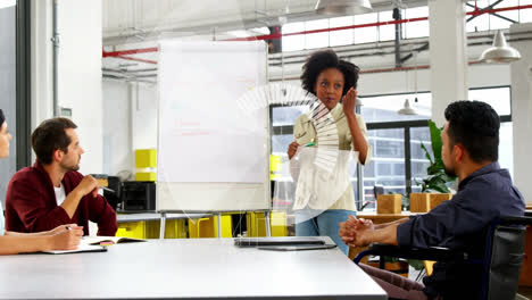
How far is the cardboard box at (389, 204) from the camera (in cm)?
446.9
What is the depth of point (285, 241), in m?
1.981
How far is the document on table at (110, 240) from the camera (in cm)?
218.4
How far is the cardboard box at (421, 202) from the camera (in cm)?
447.7
